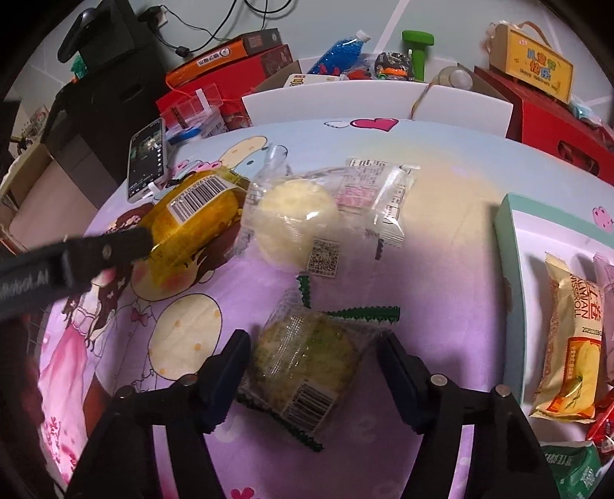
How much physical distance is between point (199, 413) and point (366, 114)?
35.2 cm

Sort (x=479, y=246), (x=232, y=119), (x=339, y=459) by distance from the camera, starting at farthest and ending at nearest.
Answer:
(x=232, y=119) → (x=479, y=246) → (x=339, y=459)

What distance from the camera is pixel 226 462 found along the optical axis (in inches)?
3.75

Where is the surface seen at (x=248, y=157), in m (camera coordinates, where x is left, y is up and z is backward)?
(0.068, 0.124, -0.232)

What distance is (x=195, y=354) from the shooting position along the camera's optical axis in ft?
0.429

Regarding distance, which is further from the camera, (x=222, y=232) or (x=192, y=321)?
(x=222, y=232)

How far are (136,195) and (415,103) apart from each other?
0.403 metres

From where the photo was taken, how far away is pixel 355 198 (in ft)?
0.476

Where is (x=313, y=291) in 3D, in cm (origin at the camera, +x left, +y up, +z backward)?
(-0.2, -1.2, -13.8)

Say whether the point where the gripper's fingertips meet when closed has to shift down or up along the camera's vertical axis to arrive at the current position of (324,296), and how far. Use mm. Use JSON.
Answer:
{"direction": "up", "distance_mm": 22}

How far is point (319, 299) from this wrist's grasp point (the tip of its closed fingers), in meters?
0.021

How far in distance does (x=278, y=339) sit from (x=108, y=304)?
0.197m

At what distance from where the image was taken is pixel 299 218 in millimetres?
114

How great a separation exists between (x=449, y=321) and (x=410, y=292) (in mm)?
29

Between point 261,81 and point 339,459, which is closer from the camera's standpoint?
point 339,459

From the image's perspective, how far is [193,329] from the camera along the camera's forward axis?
14.0cm

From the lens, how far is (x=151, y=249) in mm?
109

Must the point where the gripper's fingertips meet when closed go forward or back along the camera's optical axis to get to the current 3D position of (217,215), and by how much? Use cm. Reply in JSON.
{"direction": "forward", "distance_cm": 3.1}

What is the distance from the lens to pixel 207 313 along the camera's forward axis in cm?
14.4

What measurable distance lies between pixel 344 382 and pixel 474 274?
10.2 cm

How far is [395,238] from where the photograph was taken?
0.476 feet

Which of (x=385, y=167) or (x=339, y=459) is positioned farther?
(x=385, y=167)

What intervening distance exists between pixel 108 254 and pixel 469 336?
0.611 ft

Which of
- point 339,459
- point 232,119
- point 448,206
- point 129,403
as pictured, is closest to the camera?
point 129,403

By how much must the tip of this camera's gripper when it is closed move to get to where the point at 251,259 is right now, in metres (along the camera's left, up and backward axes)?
(0.042, 0.044, -0.030)

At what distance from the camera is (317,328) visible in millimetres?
115

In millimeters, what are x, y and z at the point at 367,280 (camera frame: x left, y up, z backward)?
(-33, -6, -135)
